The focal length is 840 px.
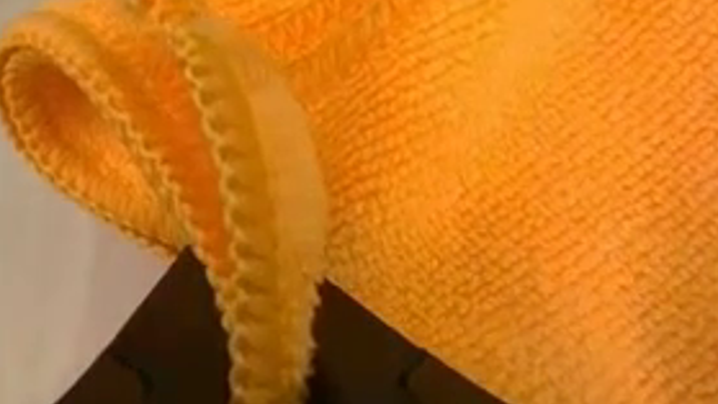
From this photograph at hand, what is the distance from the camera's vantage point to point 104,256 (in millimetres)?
175

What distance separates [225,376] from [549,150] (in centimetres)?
8.4

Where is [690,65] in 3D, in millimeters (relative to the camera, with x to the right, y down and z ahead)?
(49, -21, 141)

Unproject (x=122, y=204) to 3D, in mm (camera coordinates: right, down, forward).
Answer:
(-35, 1, 119)

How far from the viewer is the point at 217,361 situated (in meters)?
0.074

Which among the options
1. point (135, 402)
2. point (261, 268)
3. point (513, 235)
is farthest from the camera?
point (513, 235)

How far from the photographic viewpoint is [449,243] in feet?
0.450

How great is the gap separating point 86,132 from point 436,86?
0.056 m

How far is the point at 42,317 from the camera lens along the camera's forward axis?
17.9 cm

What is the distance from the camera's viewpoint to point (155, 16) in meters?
0.113

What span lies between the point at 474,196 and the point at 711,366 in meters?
0.040

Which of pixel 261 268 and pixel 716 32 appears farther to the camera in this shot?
pixel 716 32

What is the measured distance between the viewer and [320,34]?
0.136 metres

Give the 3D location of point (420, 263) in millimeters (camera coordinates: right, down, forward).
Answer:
(9, 9, 136)

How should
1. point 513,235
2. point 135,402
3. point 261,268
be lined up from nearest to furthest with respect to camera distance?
point 135,402 < point 261,268 < point 513,235

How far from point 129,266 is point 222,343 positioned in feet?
0.337

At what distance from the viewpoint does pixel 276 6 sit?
0.438ft

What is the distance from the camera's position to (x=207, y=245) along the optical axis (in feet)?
0.304

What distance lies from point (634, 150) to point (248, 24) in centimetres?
6.2

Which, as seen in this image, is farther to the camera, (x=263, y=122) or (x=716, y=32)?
(x=716, y=32)

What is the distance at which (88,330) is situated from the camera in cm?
17.6

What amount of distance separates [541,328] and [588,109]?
0.115 feet

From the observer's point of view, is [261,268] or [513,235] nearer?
[261,268]
